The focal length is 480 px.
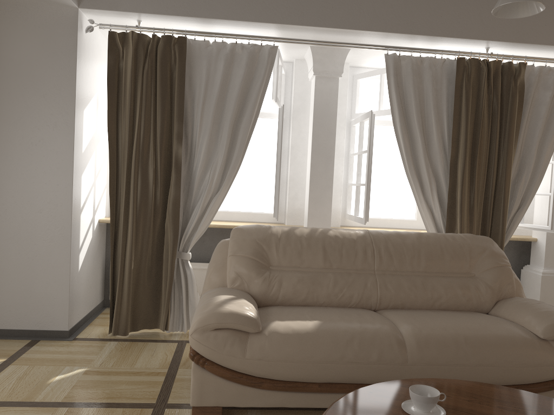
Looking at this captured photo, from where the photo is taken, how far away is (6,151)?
10.8 ft

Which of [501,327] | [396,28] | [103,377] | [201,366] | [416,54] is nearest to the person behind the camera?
[201,366]

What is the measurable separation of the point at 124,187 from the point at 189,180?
0.47m

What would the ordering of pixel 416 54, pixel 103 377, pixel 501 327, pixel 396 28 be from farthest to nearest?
pixel 416 54, pixel 396 28, pixel 103 377, pixel 501 327

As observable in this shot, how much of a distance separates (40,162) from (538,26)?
372cm

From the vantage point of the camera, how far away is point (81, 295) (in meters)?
3.64

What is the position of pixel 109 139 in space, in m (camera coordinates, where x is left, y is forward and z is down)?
(1.20, 3.43, -0.48)

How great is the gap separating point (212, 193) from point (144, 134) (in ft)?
2.14

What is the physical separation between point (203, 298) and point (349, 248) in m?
0.94

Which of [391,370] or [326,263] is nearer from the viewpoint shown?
[391,370]

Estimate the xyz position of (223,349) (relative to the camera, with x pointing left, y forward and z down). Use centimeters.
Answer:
(25, 224, 67)

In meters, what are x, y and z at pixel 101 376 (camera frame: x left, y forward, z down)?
(1.02, 2.78, 0.98)

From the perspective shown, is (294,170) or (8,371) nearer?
(8,371)

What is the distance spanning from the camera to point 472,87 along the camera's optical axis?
12.0ft

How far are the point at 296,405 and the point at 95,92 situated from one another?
9.16ft

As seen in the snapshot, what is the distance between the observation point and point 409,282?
2.88 meters

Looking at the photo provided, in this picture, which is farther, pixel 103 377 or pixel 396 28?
pixel 396 28

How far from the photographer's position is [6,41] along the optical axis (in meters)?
3.25

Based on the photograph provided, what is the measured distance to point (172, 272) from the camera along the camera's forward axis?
3.51m

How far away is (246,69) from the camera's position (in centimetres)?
355

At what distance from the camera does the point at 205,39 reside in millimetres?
3843

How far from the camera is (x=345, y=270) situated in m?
2.90

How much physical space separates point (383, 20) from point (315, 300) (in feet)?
6.79
